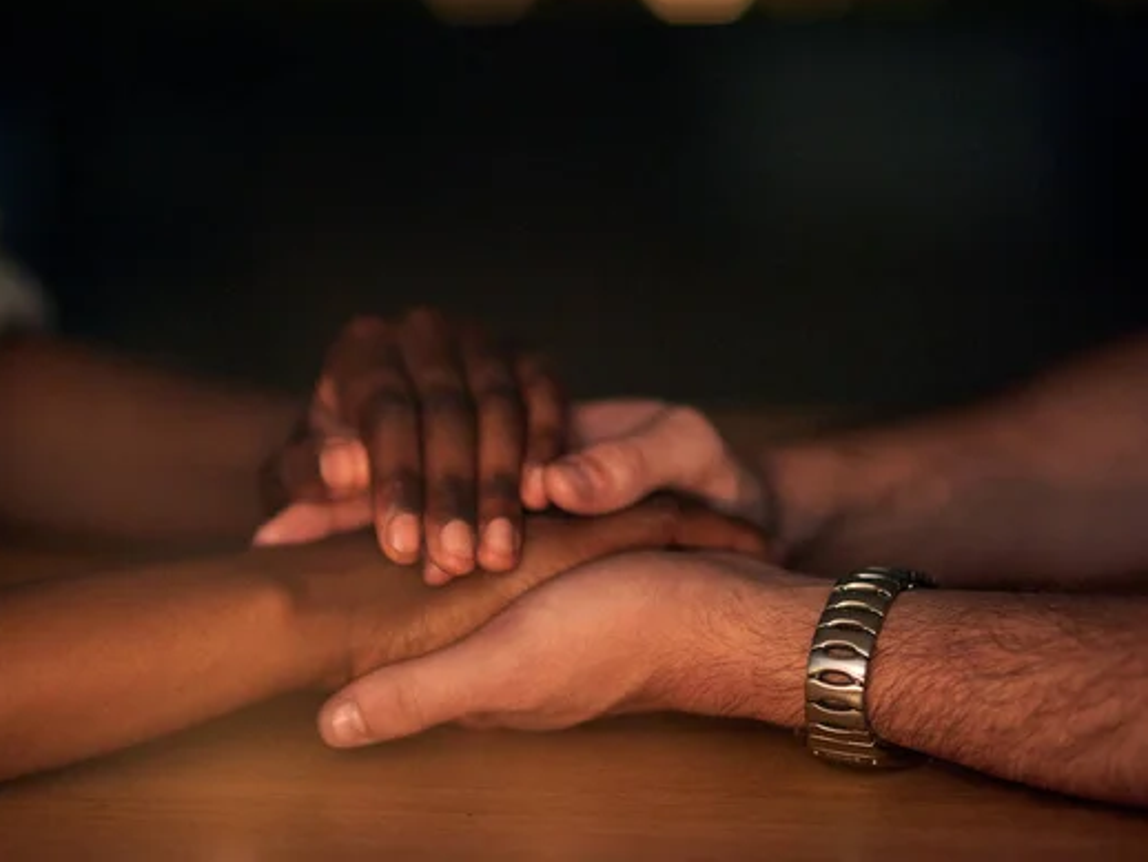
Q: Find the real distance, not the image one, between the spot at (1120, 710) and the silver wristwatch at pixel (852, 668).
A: ~0.088 metres
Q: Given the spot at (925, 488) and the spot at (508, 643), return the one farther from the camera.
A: The spot at (925, 488)
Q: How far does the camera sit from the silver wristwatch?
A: ~0.847 metres
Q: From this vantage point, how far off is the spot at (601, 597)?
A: ~0.908 metres
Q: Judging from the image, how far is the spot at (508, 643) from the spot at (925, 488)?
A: ~0.287 metres
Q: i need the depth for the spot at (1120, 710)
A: ~0.802 metres
